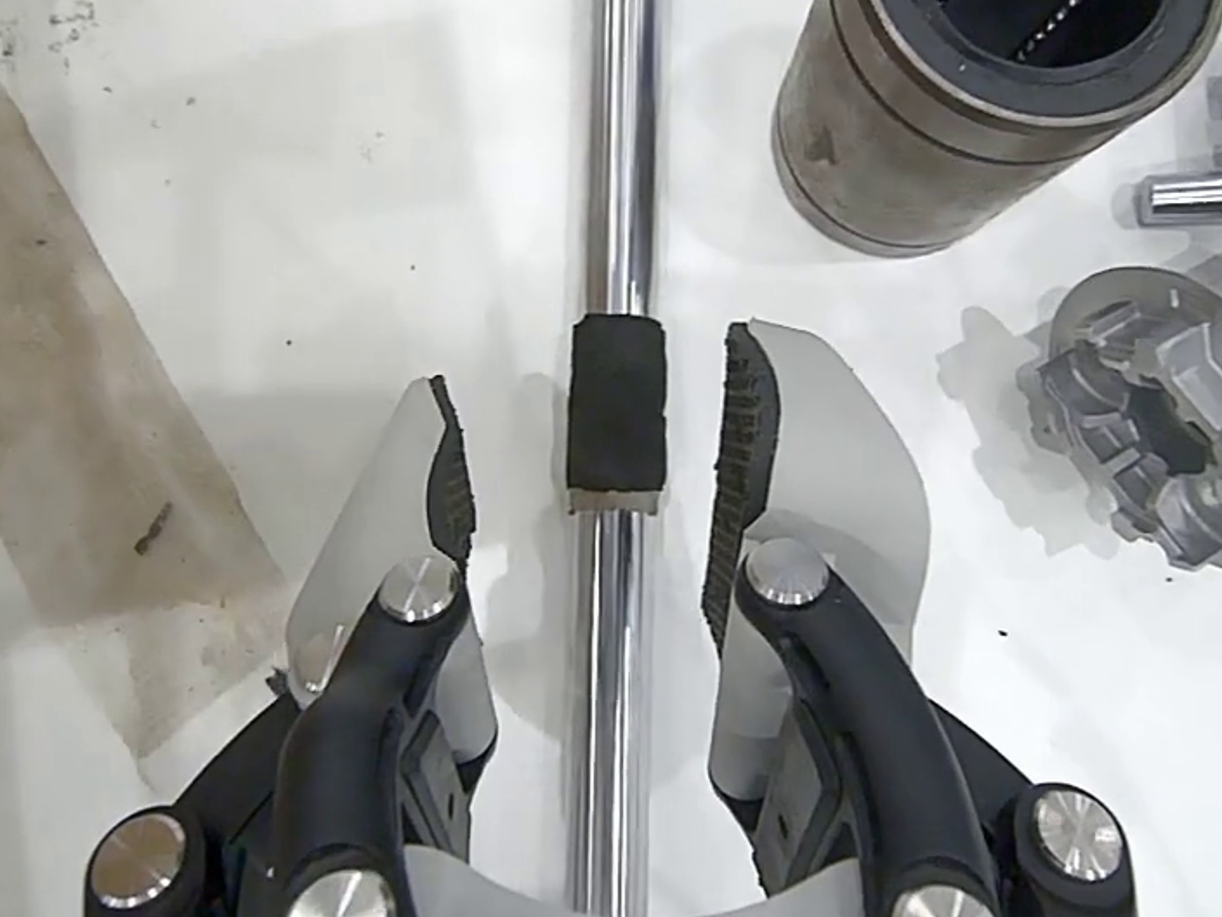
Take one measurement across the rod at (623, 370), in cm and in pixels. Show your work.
Actual size ≈ 1.7 cm
Edge pixels: (572, 369), (666, 371)
Size in the image = √((666 − 572)² + (371 − 369)²) = 94 px
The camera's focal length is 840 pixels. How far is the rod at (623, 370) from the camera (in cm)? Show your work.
Distance = focal length × actual size ÷ size in the image = 840 × 1.7 ÷ 94 = 15.2 cm
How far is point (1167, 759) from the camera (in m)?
0.167
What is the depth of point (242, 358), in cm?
16.9
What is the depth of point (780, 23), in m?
0.179
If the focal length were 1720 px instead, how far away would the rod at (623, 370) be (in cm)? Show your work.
Distance = focal length × actual size ÷ size in the image = 1720 × 1.7 ÷ 94 = 31.1 cm
